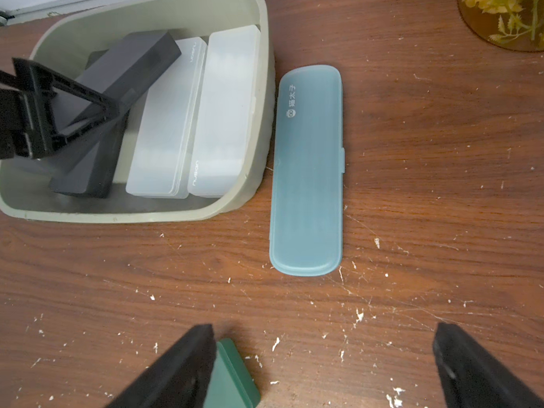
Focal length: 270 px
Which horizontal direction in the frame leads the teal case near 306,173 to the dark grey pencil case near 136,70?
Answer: left
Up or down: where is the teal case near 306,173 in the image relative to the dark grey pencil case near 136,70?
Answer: down
